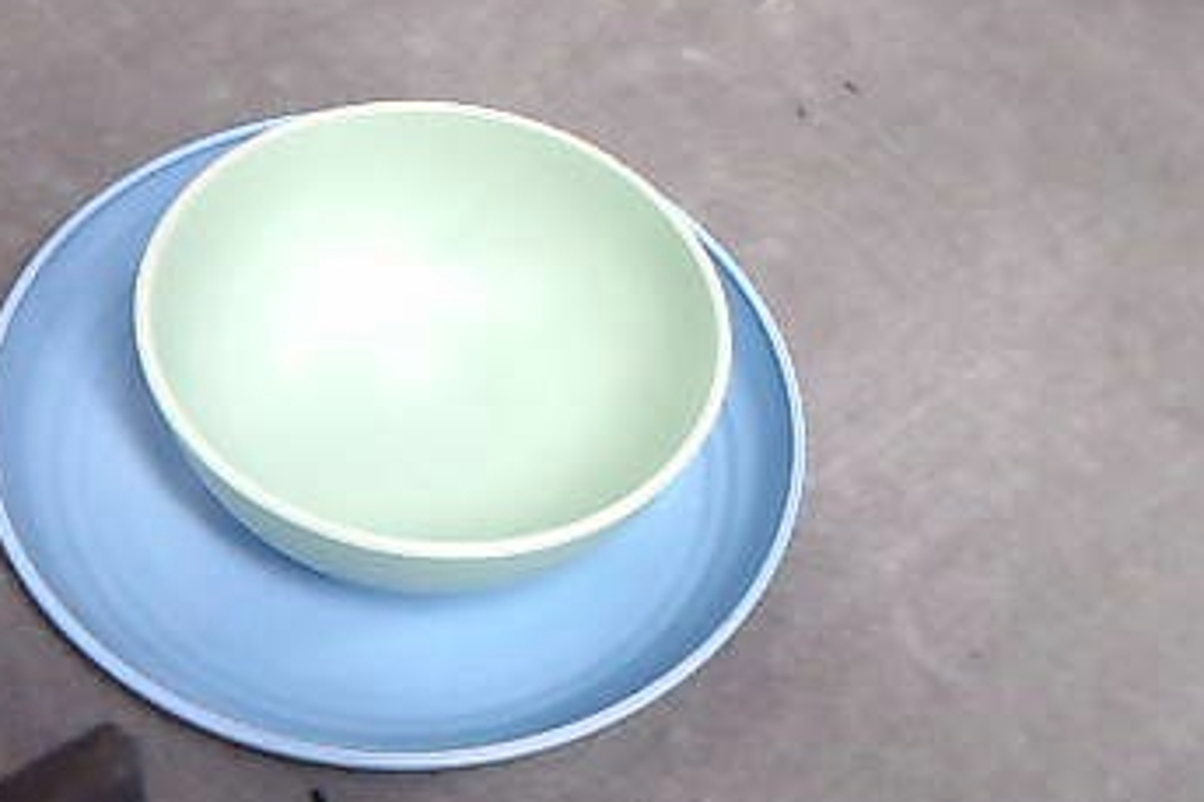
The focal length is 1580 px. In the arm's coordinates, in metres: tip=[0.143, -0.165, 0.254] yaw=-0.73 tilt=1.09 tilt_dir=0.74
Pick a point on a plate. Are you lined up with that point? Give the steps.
Plate: pixel (330, 639)
Going straight down, the gripper lands: below the image
Gap right in the image ≈ -0.056 m
Gap up in the image ≈ 0.143 m
Image right, in the arm's axes = (cos(yaw), sin(yaw)) = (cos(-0.73), sin(-0.73)) = (0.745, -0.667)
Image up, in the arm's axes = (-sin(yaw), cos(yaw)) = (0.667, 0.745)
Move = gap right × image right + gap up × image up = -0.056 × (0.745, -0.667) + 0.143 × (0.667, 0.745) = (0.054, 0.144) m
New position = tip + move = (0.143, -0.165) + (0.054, 0.144) = (0.197, -0.021) m
Distance to move = √(0.054² + 0.144²) = 0.154 m
Lined up (within 0.02 m)? 0.154 ≥ 0.02, so no
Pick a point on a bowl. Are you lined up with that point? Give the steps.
Bowl: pixel (432, 341)
Going straight down, the gripper lands: below the image
Gap right in the image ≈ -0.044 m
Gap up in the image ≈ 0.235 m
Image right, in the arm's axes = (cos(yaw), sin(yaw)) = (cos(-0.73), sin(-0.73)) = (0.745, -0.667)
Image up, in the arm's axes = (-sin(yaw), cos(yaw)) = (0.667, 0.745)
Move = gap right × image right + gap up × image up = -0.044 × (0.745, -0.667) + 0.235 × (0.667, 0.745) = (0.124, 0.204) m
New position = tip + move = (0.143, -0.165) + (0.124, 0.204) = (0.267, 0.039) m
Distance to move = √(0.124² + 0.204²) = 0.239 m
Lined up (within 0.02 m)? 0.239 ≥ 0.02, so no
